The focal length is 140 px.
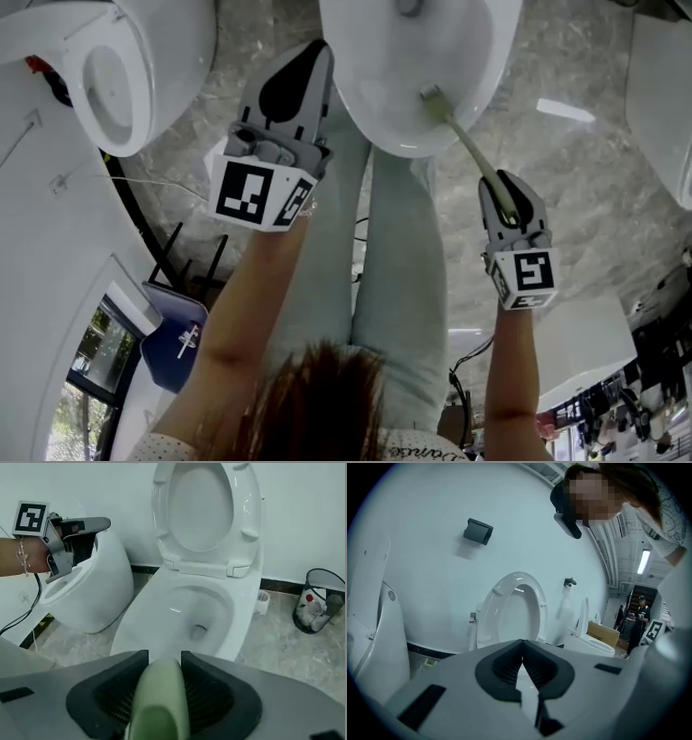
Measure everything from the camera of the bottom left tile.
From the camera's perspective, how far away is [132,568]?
4.211ft

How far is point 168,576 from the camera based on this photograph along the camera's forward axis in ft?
1.682

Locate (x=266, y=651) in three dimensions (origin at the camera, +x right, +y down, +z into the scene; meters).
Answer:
(0.459, 0.256, 0.592)

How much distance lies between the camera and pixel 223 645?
11.82 inches

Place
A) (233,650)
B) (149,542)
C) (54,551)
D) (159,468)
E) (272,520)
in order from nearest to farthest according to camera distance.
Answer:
(54,551), (233,650), (159,468), (272,520), (149,542)

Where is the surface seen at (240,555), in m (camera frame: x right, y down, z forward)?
(0.204, -0.133, 0.371)

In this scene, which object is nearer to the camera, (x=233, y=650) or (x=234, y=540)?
(x=233, y=650)

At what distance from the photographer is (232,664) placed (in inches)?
3.39

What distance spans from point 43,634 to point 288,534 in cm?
201.0

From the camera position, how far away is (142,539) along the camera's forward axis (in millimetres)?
952

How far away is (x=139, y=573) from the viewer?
1278 mm

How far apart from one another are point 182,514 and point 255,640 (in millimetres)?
674

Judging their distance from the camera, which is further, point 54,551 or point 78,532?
point 78,532

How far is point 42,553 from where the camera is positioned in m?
0.178

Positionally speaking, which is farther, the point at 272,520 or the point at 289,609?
the point at 289,609

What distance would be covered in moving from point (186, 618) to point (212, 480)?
520 millimetres

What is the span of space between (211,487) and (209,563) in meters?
0.245

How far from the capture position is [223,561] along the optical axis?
0.414 metres

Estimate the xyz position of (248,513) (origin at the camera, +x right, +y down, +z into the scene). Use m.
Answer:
(0.204, -0.221, 0.287)

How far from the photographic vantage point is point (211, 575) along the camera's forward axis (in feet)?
1.453

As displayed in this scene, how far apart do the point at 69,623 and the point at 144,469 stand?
1.015m

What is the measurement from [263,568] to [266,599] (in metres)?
0.193

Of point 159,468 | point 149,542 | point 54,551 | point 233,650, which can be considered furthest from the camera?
point 149,542
